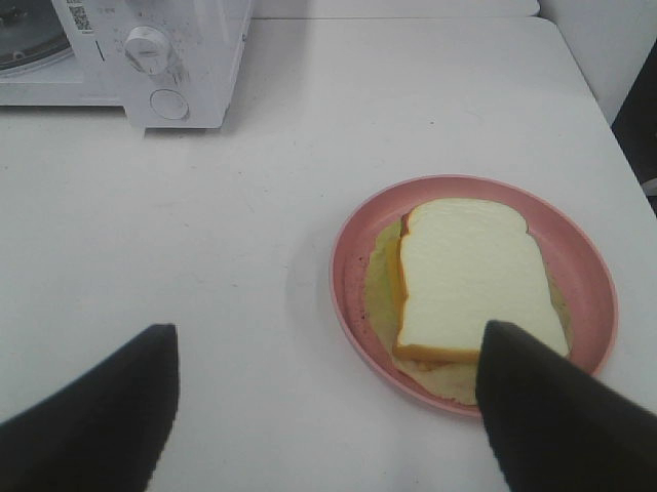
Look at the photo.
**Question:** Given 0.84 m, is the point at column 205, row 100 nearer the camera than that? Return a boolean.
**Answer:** true

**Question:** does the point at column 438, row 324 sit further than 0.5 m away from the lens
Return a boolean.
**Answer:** false

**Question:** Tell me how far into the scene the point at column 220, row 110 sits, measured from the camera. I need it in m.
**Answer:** approximately 0.512 m

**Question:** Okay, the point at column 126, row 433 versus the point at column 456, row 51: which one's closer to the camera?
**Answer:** the point at column 126, row 433

